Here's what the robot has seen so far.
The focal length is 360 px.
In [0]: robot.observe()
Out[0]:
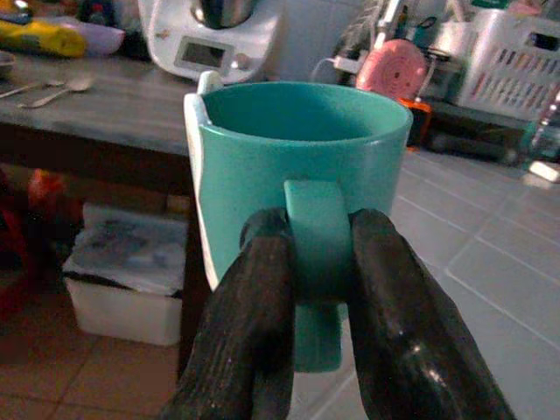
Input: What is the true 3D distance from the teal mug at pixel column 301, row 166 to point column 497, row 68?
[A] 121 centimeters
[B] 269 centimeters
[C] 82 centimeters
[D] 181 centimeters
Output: C
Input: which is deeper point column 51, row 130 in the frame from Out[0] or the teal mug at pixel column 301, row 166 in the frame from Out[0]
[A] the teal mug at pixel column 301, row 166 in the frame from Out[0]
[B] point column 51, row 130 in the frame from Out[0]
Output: B
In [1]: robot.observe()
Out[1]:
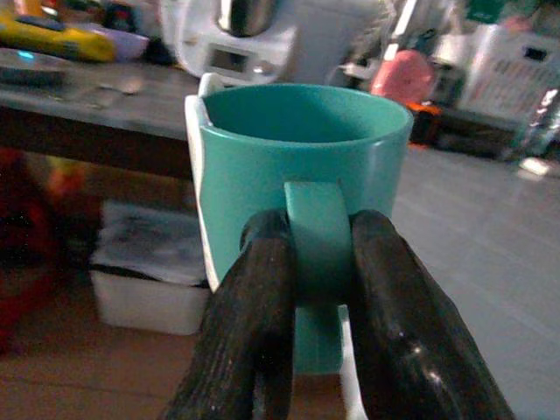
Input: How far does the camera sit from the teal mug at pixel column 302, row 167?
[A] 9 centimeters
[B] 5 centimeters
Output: A
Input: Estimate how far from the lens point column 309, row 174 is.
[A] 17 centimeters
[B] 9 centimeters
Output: B
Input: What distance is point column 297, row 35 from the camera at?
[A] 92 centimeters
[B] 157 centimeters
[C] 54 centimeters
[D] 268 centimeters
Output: A
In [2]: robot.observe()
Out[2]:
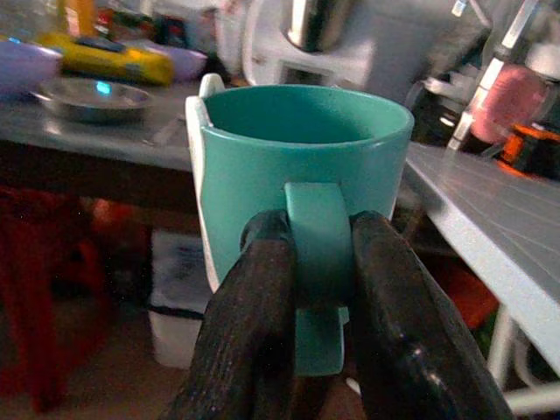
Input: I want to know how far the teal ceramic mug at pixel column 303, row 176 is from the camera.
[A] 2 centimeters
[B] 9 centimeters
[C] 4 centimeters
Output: B
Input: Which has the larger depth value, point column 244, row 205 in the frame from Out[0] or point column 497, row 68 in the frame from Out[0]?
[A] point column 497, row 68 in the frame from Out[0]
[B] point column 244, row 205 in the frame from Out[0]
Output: A
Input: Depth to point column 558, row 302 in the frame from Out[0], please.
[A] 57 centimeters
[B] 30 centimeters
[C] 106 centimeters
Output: B
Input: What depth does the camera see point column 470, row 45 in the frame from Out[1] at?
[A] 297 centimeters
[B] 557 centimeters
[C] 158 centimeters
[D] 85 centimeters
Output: D
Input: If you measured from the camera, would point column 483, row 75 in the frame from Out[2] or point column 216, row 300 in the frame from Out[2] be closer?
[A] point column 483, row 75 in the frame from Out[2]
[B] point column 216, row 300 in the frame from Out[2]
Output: B
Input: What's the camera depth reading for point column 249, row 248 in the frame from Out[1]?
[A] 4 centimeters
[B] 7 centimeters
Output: B
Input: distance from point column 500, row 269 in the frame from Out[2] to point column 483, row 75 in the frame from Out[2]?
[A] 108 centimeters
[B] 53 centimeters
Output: B
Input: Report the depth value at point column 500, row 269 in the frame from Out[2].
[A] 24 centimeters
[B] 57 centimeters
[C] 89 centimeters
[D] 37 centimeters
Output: D
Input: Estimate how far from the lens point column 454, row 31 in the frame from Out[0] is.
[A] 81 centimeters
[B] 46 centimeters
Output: A
